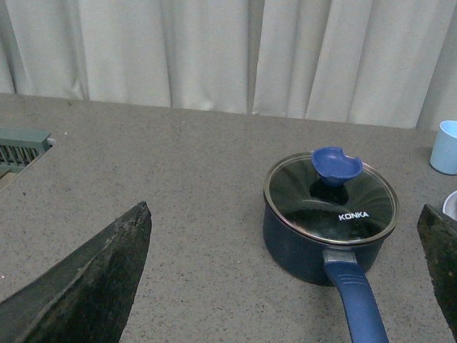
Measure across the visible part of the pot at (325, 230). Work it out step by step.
Real size ≈ 13.4 cm
Edge pixels: (265, 242), (377, 251)
Size in the image = √((377 − 265)² + (251 − 242)²) = 112 px
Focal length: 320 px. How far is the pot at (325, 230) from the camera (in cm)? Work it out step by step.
Depth = focal length × real size / size in the image = 320 × 13.4 / 112 = 38.3 cm
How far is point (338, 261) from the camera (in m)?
0.333
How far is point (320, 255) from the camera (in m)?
0.353
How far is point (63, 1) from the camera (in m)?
0.662
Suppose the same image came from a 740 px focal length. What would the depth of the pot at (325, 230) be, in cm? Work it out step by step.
Depth = focal length × real size / size in the image = 740 × 13.4 / 112 = 88.5 cm
